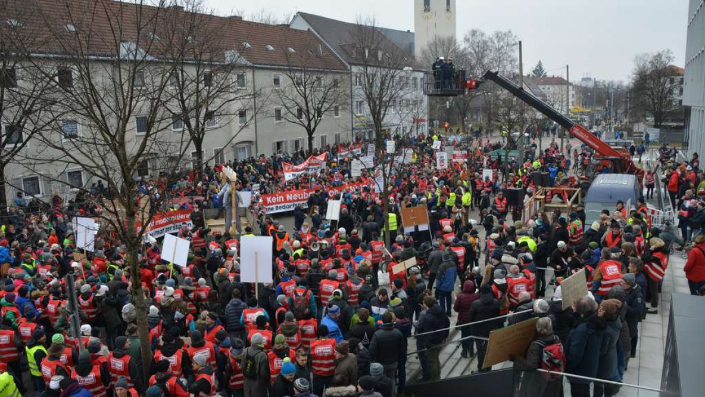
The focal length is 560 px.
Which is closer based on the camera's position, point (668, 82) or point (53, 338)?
point (53, 338)

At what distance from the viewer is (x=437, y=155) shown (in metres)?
24.5

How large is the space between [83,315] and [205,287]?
2.20 m

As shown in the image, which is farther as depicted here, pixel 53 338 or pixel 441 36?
pixel 441 36

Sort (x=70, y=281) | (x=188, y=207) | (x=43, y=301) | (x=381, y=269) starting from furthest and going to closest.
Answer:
(x=188, y=207), (x=381, y=269), (x=43, y=301), (x=70, y=281)

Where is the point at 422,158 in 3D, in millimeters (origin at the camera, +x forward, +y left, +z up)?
(32219, -4060, 2298)

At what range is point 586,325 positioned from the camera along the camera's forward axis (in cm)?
716

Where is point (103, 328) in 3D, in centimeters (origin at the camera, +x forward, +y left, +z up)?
(1111, 497, -259)

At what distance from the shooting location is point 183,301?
9383mm

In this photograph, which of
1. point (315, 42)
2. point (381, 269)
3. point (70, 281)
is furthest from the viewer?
point (315, 42)

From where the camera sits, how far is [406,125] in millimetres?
55938

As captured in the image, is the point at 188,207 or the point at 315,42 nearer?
the point at 188,207

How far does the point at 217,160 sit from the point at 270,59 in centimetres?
1021

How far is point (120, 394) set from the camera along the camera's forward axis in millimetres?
6555

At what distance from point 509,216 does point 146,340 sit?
58.0 ft

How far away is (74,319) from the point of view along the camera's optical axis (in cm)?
755

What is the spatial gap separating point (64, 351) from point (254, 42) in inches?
1461

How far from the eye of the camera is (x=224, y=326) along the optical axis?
9.58 meters

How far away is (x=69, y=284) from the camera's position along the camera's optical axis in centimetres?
757

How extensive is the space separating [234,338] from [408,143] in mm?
20269

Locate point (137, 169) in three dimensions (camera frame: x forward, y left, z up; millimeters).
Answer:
(9281, 3598, 483)

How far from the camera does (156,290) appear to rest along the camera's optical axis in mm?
10828

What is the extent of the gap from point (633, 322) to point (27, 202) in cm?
2169
